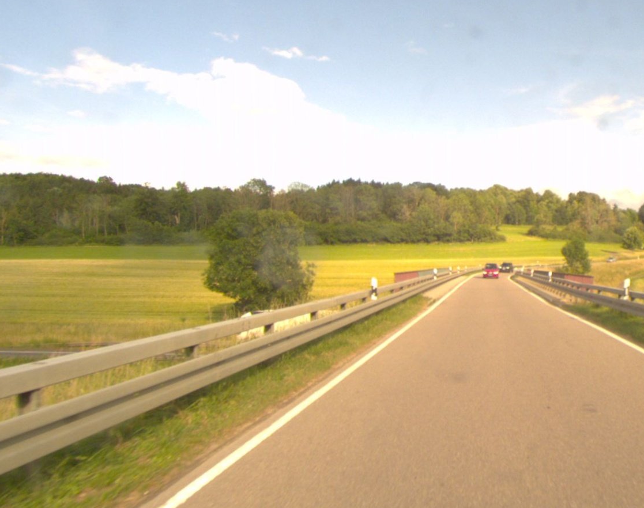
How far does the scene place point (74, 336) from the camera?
6118 centimetres

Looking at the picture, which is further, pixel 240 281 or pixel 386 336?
pixel 240 281

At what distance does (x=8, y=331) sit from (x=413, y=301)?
5468cm

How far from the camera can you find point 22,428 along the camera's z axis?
14.0 feet

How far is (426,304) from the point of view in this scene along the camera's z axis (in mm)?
20231

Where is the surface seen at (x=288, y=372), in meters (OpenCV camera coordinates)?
(-0.39, 1.79, 8.40)

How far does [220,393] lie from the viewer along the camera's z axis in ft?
20.0

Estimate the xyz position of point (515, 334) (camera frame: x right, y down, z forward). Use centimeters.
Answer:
(589, 248, 1513)

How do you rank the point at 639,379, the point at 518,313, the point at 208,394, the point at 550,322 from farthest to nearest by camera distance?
1. the point at 518,313
2. the point at 550,322
3. the point at 639,379
4. the point at 208,394

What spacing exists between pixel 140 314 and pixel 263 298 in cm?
2419

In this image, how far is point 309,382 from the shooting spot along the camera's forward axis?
26.2ft

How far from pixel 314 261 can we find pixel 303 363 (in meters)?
51.5

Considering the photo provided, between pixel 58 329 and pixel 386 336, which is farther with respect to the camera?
pixel 58 329

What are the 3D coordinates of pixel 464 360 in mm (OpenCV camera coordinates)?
(2509, 1882, 8916)

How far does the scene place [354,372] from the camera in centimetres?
864

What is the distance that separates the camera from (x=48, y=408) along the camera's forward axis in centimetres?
445

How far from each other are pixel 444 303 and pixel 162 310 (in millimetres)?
63289

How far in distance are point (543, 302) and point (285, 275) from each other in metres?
34.6

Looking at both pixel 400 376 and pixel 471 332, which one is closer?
pixel 400 376

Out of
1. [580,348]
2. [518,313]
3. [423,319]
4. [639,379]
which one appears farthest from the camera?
[518,313]

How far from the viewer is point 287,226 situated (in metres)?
60.4

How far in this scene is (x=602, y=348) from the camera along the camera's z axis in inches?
457

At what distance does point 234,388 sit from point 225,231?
57.5 meters
